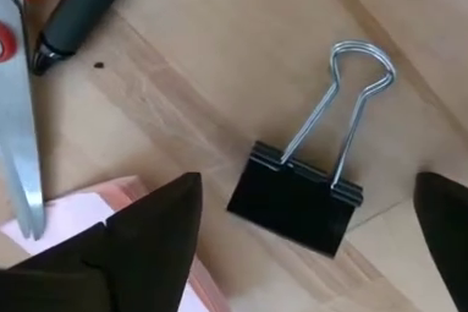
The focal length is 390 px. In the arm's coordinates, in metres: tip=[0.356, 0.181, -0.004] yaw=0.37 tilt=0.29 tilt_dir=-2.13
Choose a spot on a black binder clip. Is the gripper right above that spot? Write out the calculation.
Black binder clip: pixel (297, 196)
Spot straight below the gripper: (308, 186)
Error right in the picture ≈ -0.002 m
Error up in the picture ≈ 0.004 m
Picture right, in the arm's axes = (cos(yaw), sin(yaw)) = (cos(0.37), sin(0.37)) = (0.932, 0.362)
Picture up, in the arm's axes = (-sin(yaw), cos(yaw)) = (-0.362, 0.932)
Move = error right × picture right + error up × picture up = -0.002 × (0.932, 0.362) + 0.004 × (-0.362, 0.932) = (-0.003, 0.003) m
New position = tip + move = (0.356, 0.181) + (-0.003, 0.003) = (0.353, 0.184) m
Length of the move = √((-0.003)² + 0.003²) = 0.004 m
Lined up (within 0.02 m)? 0.004 < 0.02, so yes
